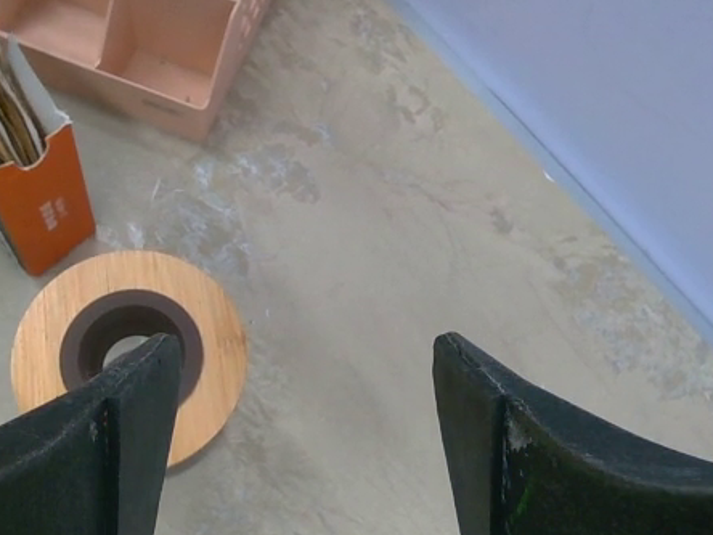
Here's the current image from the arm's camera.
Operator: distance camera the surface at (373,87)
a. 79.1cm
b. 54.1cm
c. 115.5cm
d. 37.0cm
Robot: b. 54.1cm
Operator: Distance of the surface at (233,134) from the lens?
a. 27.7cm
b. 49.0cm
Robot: b. 49.0cm
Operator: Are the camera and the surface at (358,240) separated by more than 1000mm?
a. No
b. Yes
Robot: a. No
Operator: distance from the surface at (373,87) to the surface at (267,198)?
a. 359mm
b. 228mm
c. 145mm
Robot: c. 145mm
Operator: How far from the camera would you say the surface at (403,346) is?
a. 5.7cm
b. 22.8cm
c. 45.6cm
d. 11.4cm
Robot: c. 45.6cm
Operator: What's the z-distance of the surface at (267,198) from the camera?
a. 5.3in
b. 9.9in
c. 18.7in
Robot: c. 18.7in
